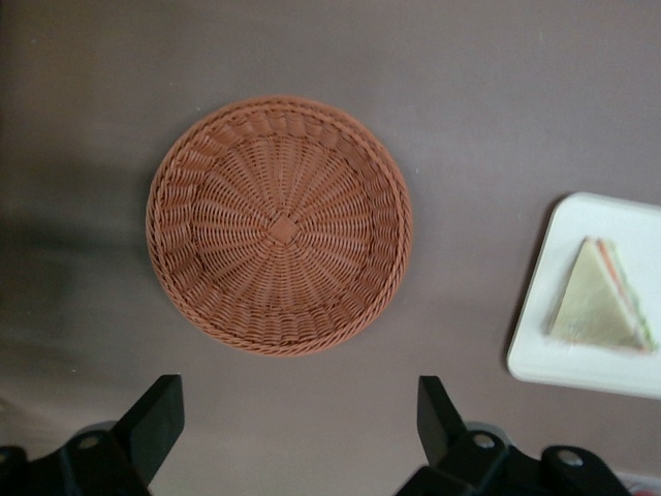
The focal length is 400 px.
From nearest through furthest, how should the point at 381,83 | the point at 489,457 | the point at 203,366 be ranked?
the point at 489,457 < the point at 381,83 < the point at 203,366

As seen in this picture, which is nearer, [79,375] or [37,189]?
[37,189]

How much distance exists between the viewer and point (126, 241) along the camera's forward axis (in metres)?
0.49

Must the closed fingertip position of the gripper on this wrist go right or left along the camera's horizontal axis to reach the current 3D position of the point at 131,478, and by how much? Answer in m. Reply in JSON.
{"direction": "left", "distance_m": 0.031}

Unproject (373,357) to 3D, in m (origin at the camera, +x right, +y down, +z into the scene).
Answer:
(0.055, 0.142, 0.549)

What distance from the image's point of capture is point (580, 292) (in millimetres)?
541

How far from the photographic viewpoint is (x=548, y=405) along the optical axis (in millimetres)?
588

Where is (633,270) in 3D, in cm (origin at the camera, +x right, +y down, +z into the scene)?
(40.8, 2.3, 54.0)

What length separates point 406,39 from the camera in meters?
0.45

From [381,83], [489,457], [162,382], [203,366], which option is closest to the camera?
[489,457]

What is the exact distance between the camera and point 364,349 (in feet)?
1.79

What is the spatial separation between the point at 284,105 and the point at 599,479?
397 millimetres

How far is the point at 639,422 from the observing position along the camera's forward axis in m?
0.61

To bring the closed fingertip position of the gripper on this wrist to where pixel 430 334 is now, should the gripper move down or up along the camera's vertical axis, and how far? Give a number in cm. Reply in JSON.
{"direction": "down", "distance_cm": 5.8}

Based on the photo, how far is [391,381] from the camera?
22.09 inches

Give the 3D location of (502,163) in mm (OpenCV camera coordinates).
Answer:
(209, -111, 494)

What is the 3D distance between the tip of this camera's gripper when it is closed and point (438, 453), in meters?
0.06

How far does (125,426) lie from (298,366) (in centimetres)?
44.4

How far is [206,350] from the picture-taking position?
0.53m

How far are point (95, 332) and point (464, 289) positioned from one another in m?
0.48

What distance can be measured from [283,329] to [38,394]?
346 millimetres

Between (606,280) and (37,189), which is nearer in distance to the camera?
(37,189)

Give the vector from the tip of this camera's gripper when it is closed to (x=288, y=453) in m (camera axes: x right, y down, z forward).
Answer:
(-0.053, 0.238, 0.416)

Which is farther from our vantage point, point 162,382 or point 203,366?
point 203,366

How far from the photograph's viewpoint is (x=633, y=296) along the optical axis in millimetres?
549

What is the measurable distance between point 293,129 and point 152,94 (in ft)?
0.54

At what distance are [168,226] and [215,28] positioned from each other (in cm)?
22.5
